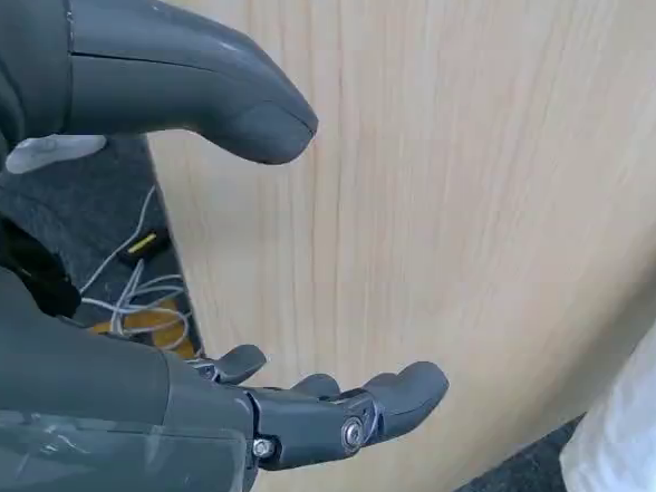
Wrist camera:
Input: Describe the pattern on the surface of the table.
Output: It has a light wood grain with fine, streaky lines running along it.
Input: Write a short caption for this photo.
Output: A grey robotic hand reaches over a bare, pale tabletop, with a tangle of cable on the floor beyond.
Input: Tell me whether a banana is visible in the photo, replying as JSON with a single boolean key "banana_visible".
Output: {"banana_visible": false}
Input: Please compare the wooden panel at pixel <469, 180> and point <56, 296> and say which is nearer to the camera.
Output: The wooden panel at pixel <469, 180>
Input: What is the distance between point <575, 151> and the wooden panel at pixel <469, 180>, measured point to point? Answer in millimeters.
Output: 86 mm
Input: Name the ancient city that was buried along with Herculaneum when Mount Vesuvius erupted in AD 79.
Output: The city was Pompeii.
